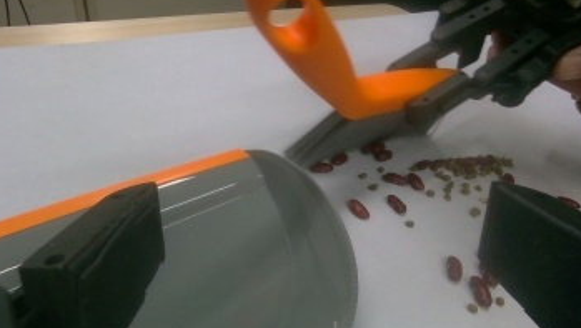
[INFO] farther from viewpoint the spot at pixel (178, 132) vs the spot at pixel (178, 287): The spot at pixel (178, 132).
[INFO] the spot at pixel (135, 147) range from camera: 235 mm.
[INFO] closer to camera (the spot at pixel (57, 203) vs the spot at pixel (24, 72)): The spot at pixel (57, 203).
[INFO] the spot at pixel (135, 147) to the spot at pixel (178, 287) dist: 110 mm.
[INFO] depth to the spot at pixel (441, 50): 238 mm.
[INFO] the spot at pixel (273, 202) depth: 215 mm.
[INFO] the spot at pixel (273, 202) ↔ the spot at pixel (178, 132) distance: 92 mm.
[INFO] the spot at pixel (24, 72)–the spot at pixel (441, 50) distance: 307 mm.
